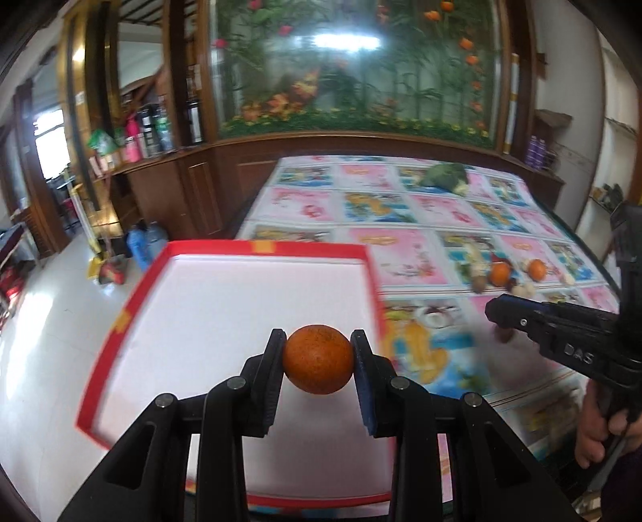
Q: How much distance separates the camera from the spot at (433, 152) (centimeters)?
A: 117.4 cm
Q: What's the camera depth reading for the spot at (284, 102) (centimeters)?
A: 111.3 cm
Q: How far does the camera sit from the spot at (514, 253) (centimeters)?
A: 32.6 cm
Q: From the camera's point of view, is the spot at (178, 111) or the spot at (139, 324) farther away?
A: the spot at (178, 111)
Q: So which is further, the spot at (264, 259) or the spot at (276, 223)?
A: the spot at (276, 223)
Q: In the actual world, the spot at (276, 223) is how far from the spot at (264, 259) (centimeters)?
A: 10.8 cm
